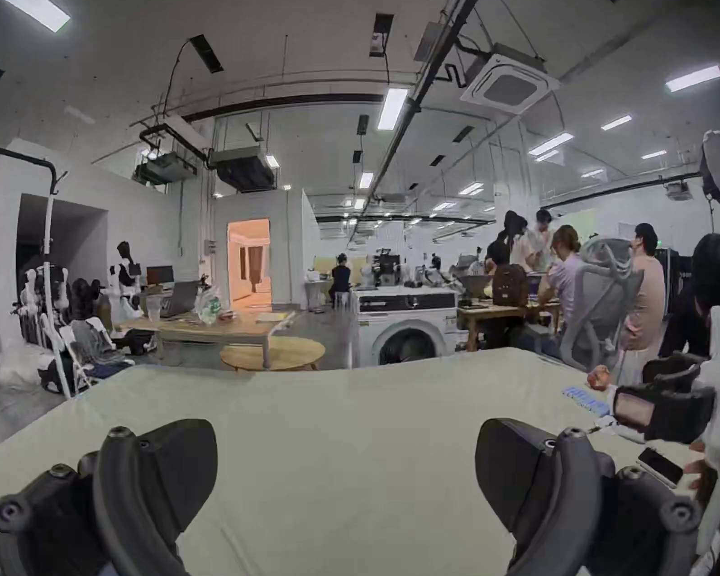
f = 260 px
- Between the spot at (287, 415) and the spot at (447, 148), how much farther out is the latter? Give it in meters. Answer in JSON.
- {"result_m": 6.87}
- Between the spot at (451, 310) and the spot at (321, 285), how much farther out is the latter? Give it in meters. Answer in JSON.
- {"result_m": 4.76}
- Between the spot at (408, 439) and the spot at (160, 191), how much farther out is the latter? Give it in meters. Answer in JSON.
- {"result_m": 4.03}
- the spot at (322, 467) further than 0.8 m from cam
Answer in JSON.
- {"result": false}
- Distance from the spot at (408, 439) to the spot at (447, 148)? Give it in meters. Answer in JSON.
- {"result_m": 9.05}
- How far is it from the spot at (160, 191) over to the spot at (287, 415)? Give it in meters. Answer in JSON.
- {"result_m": 6.50}
